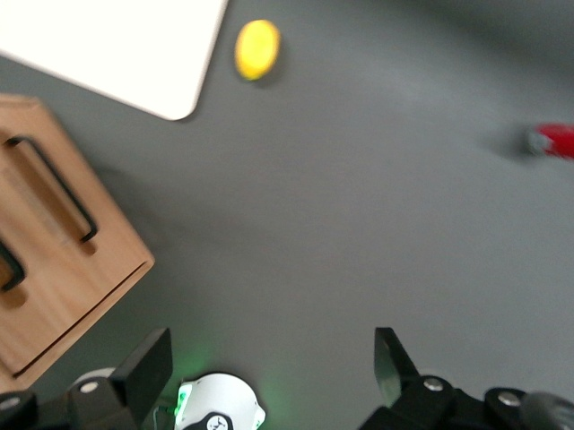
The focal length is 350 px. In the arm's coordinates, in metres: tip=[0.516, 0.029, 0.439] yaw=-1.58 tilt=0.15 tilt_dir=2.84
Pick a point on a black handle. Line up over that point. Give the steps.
Black handle: pixel (6, 255)
Going straight down, the gripper lands at: (297, 175)
Error right in the picture: about -0.299 m
Error up in the picture: about -0.038 m
Picture right, in the arm's axes = (cos(yaw), sin(yaw)) = (cos(-1.58), sin(-1.58)) = (-0.009, -1.000)
Picture up, in the arm's axes = (-sin(yaw), cos(yaw)) = (1.000, -0.009)
Move = error right * picture right + error up * picture up = -0.299 * (-0.009, -1.000) + (-0.038) * (1.000, -0.009) = (-0.035, 0.299) m
New position = tip + move = (0.516, 0.029) + (-0.035, 0.299) = (0.481, 0.328) m
Distance to move = sqrt((-0.035)^2 + 0.299^2) = 0.301 m
Already lined up (within 0.02 m)? 0.301 >= 0.02, so no
